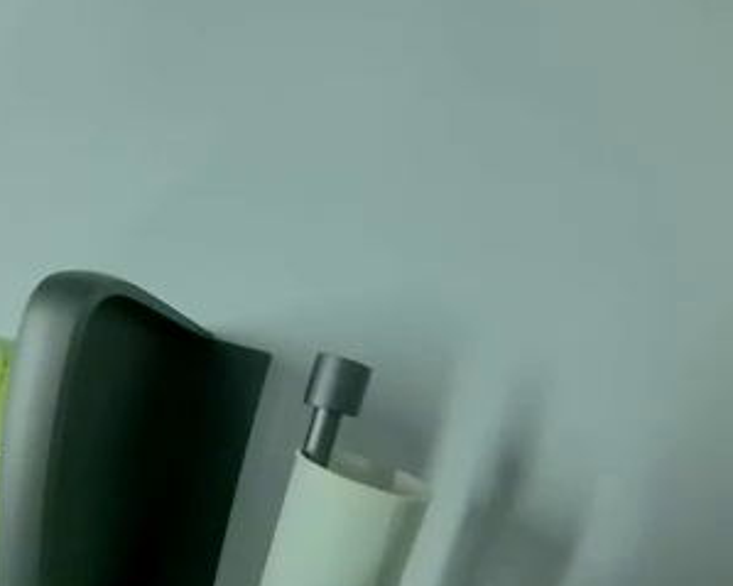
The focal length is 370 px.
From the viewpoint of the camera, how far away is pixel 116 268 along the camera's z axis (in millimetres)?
185

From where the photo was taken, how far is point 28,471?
0.201ft

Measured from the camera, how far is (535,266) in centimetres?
18.0

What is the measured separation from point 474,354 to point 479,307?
2.2 cm

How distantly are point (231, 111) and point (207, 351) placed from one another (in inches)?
5.51

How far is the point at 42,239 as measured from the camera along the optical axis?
195mm

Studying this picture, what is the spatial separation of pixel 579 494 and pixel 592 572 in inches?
1.76

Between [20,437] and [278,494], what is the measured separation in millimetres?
118

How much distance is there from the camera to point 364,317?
175mm

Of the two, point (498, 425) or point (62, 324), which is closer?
point (62, 324)

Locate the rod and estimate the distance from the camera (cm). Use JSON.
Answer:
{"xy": [327, 437], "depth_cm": 9.8}

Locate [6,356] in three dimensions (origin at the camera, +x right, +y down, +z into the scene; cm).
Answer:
(-14.1, 1.4, 10.8)

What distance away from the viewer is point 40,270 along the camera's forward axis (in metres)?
0.188

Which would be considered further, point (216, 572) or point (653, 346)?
point (653, 346)

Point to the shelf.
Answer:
[116,452]

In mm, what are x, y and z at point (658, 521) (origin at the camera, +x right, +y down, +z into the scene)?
(159, 104, 143)

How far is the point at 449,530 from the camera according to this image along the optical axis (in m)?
0.145

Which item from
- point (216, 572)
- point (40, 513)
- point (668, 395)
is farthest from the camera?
point (668, 395)

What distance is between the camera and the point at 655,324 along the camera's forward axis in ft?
0.564
